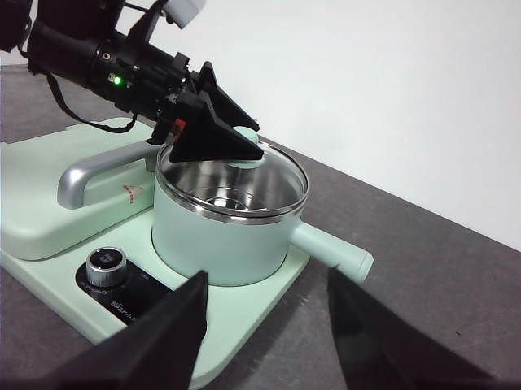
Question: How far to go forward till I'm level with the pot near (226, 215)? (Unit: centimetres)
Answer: 18.4 cm

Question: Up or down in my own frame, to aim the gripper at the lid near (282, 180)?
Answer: down

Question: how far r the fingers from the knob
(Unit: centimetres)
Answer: 25.1 cm

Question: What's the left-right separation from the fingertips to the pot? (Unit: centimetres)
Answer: 3.5 cm left

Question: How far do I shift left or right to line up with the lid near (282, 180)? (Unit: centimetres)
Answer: 1.7 cm right

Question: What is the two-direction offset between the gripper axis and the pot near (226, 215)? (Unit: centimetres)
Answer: 3.5 cm left, 6.0 cm down

